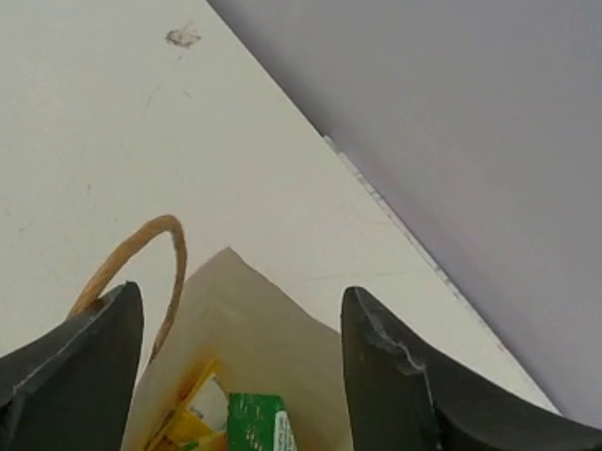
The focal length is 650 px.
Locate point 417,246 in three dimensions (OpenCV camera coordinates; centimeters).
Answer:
(9.4, 1.7, 53.6)

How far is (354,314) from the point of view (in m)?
0.133

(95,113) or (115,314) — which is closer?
(115,314)

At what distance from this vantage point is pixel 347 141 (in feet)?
1.877

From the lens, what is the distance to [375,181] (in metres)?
0.562

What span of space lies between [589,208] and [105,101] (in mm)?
381

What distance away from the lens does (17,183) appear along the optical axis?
18.87 inches

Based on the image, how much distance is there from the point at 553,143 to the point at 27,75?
41.7 centimetres

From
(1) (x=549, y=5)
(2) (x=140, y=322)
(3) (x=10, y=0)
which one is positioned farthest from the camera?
(3) (x=10, y=0)

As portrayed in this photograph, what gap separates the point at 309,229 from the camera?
20.34 inches

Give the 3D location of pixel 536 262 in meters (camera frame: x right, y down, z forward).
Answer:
(0.162, 0.026, 0.455)

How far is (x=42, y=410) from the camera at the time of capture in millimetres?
83

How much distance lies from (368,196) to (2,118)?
0.305m

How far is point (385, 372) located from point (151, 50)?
54.2 centimetres

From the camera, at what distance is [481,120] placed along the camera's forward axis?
1.458 feet

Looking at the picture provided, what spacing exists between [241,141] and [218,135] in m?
0.020

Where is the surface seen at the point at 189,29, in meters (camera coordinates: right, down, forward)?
(-0.106, -0.187, 0.615)

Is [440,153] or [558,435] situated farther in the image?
[440,153]

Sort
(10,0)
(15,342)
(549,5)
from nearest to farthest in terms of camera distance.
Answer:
(549,5), (15,342), (10,0)

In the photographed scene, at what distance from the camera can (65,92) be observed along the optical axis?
21.21 inches

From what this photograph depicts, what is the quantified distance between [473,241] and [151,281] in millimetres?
241

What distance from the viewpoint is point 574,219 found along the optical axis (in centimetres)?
41.7

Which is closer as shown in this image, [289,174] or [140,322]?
[140,322]
